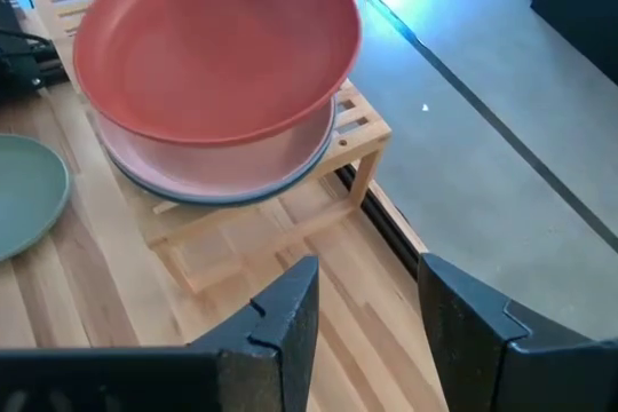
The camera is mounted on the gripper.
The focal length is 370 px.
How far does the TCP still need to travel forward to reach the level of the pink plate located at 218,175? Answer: About 19.3 centimetres, forward only.
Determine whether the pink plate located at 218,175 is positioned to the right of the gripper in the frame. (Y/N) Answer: N
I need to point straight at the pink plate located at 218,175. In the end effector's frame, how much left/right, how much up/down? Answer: Move 10.6 centimetres to the left and 2.6 centimetres down.
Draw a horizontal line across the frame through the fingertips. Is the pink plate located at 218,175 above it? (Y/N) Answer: Y.
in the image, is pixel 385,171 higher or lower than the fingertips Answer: In the image, pixel 385,171 appears higher than the fingertips.
